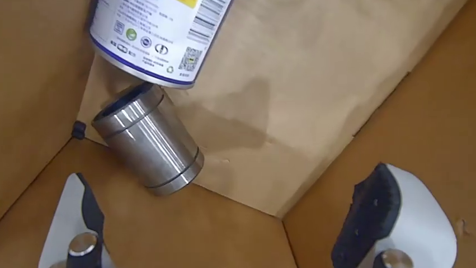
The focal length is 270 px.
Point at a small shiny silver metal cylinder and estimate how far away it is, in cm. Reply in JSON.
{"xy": [139, 125], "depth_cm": 16.4}
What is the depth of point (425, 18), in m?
0.183
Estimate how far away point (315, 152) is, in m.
0.243
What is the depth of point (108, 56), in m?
0.129
